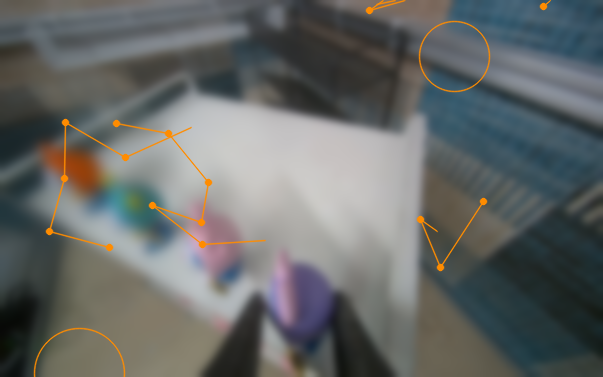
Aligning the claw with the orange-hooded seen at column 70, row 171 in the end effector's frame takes 149 mm to the left and 32 mm up.
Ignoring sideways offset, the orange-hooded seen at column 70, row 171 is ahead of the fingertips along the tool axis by 69 mm.
